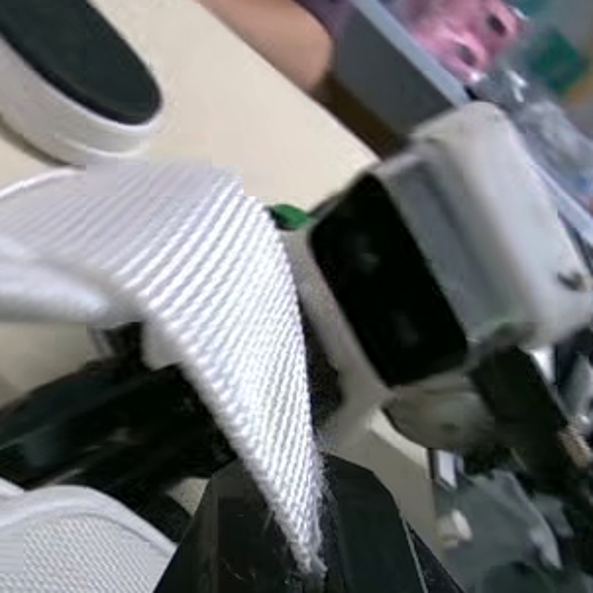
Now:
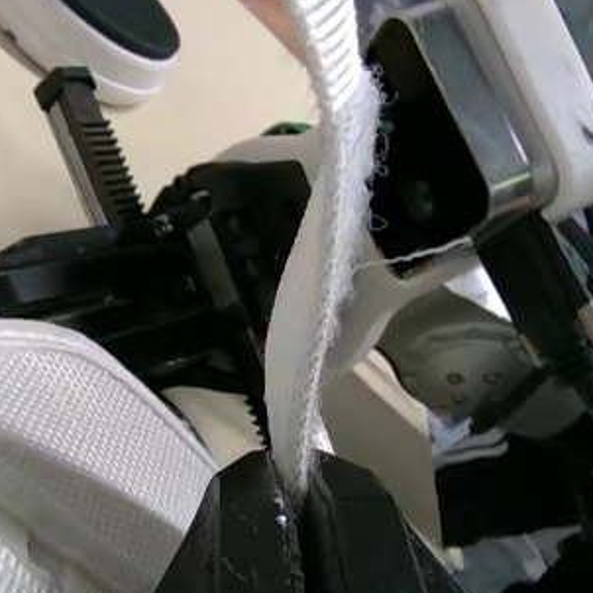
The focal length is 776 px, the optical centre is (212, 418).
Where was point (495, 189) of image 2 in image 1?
[473, 337]
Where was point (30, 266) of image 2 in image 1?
[40, 425]
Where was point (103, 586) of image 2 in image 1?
out of view
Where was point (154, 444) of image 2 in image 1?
out of view
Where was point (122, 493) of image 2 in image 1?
out of view
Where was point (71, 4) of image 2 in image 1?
[52, 82]
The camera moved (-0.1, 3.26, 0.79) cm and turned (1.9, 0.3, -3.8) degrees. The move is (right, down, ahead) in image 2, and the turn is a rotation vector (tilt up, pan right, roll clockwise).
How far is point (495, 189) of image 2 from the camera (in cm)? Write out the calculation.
Same point in image 1: (473, 337)
Lens distortion: small
Corrected for the turn = (473, 337) rotated by (-1.9, -0.3, 3.8) degrees = (472, 380)
Shift in y = 380 − 189 = 191 px
Pixels from centre = 380 − 418 = -38 px
Depth = (focal length × move down − pixels from centre × move ahead) ÷ shift = (776 × 3.26 − (-38) × 0.79) ÷ 191 = (2529.76 − (-30.02)) ÷ 191 = 2559.78 ÷ 191 = 13.4 cm
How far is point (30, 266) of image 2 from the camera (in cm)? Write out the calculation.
Same point in image 1: (40, 425)
Lens distortion: small
Corrected for the turn = (40, 425) rotated by (-1.9, -0.3, 3.8) degrees = (35, 439)
Shift in y = 439 − 266 = 173 px
Pixels from centre = 439 − 418 = 21 px
Depth = (focal length × move down − pixels from centre × move ahead) ÷ shift = (776 × 3.26 − 21 × 0.79) ÷ 173 = (2529.76 − 16.59) ÷ 173 = 2513.17 ÷ 173 = 14.5 cm
